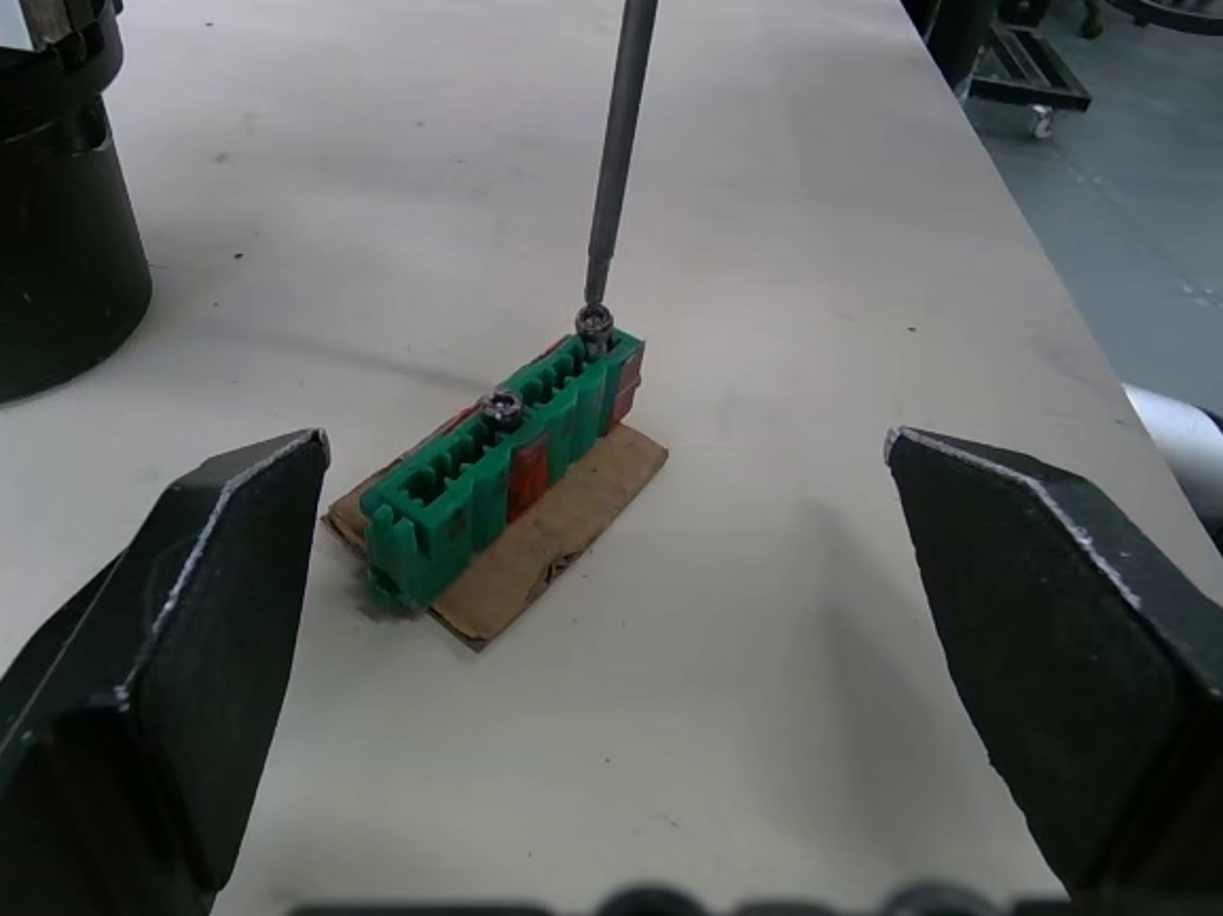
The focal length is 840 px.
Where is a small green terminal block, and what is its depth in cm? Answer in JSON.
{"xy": [472, 477], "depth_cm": 9.9}
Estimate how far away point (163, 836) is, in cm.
6.2
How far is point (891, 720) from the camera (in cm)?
9.4
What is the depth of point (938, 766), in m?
0.090
